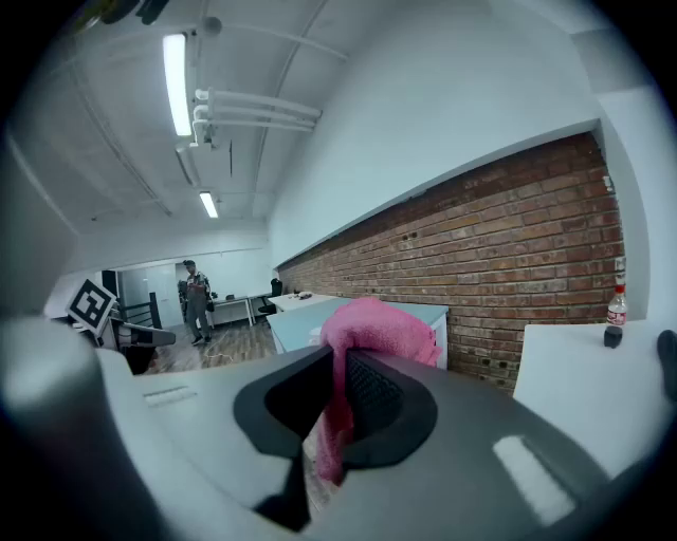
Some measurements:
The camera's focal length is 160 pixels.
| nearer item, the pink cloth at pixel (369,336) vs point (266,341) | the pink cloth at pixel (369,336) |
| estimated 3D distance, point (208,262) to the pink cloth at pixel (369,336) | 5.07 metres |
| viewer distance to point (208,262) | 3.62 metres |
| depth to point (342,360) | 0.10 metres |
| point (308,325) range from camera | 0.92 metres |
